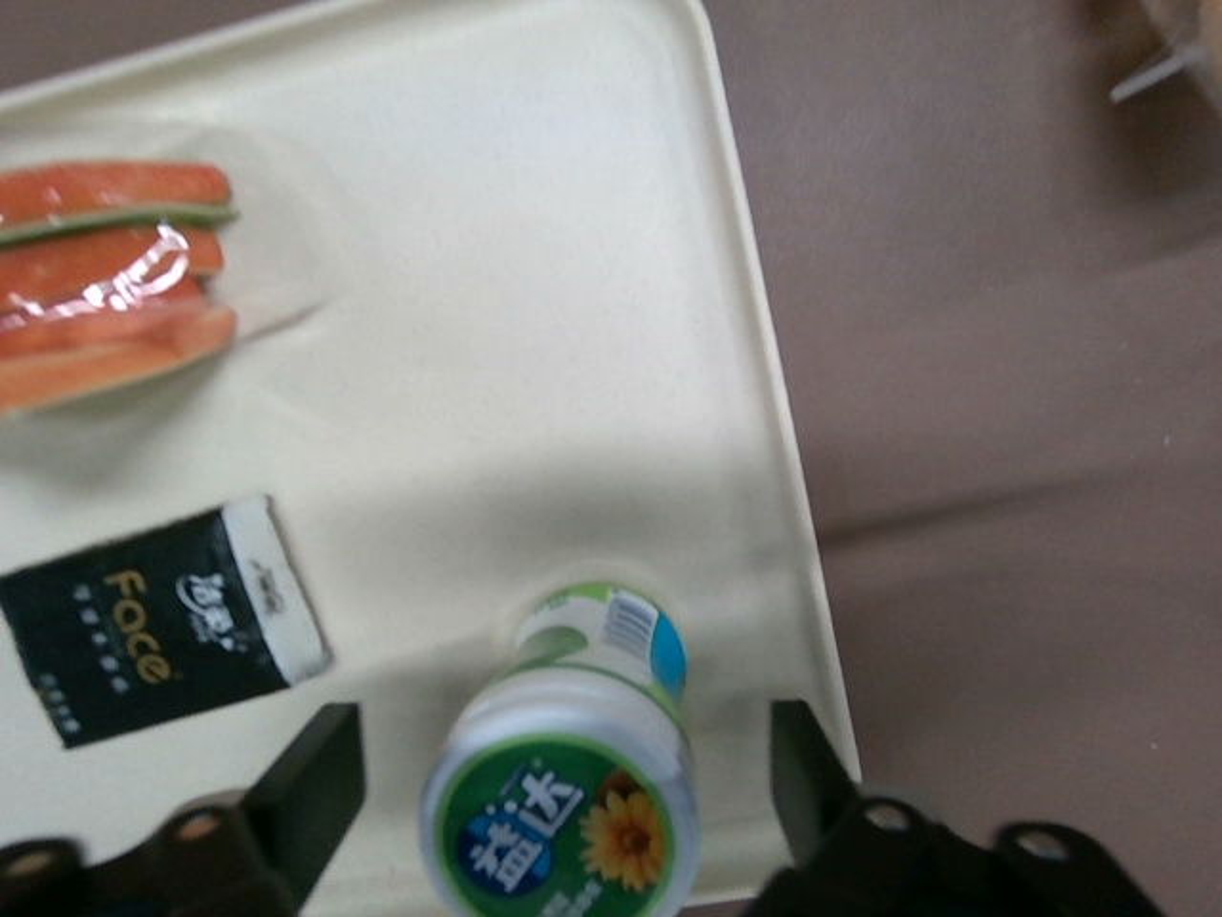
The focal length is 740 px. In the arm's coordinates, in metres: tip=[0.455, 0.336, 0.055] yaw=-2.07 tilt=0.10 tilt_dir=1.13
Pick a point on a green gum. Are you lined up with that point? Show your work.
Green gum: pixel (562, 803)
Spot straight below the gripper: (573, 712)
Offset right in the picture ≈ 0.001 m
Offset up in the picture ≈ -0.008 m
Picture right, in the arm's axes = (cos(yaw), sin(yaw)) = (cos(-2.07), sin(-2.07)) = (-0.479, -0.878)
Picture up, in the arm's axes = (-sin(yaw), cos(yaw)) = (0.878, -0.479)
Move = offset right · picture right + offset up · picture up = 0.001 · (-0.479, -0.878) + (-0.008) · (0.878, -0.479) = (-0.008, 0.003) m
New position = tip + move = (0.455, 0.336) + (-0.008, 0.003) = (0.447, 0.339) m
Distance to move = √((-0.008)² + 0.003²) = 0.009 m
Lined up (within 0.02 m)? 0.009 < 0.02, so yes
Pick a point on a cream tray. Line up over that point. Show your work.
Cream tray: pixel (535, 381)
Spot straight below the gripper: (573, 712)
Offset right in the picture ≈ -0.019 m
Offset up in the picture ≈ 0.067 m
Picture right, in the arm's axes = (cos(yaw), sin(yaw)) = (cos(-2.07), sin(-2.07)) = (-0.479, -0.878)
Picture up, in the arm's axes = (-sin(yaw), cos(yaw)) = (0.878, -0.479)
Move = offset right · picture right + offset up · picture up = -0.019 · (-0.479, -0.878) + 0.067 · (0.878, -0.479) = (0.068, -0.015) m
New position = tip + move = (0.455, 0.336) + (0.068, -0.015) = (0.523, 0.321) m
Distance to move = √(0.068² + (-0.015)²) = 0.070 m
Lined up to begin with (within 0.02 m)? 0.070 ≥ 0.02, so no
